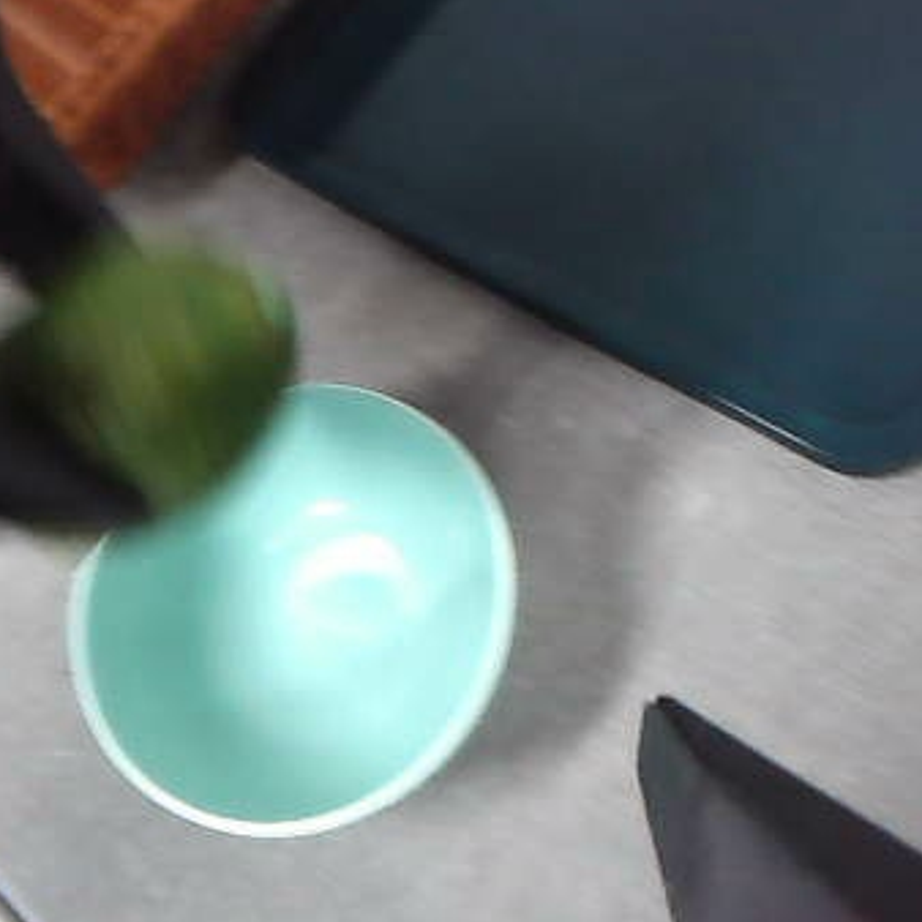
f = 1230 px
- Want the avocado farther from the image centre? Push it from which side, right or left?
= right
- Is a right pan the correct fix for the avocado being off-centre?
= no
- Would the centre of the photo get closer to the bowl at (x=301, y=617) if the bowl at (x=301, y=617) were nudged slightly leftward?
= no
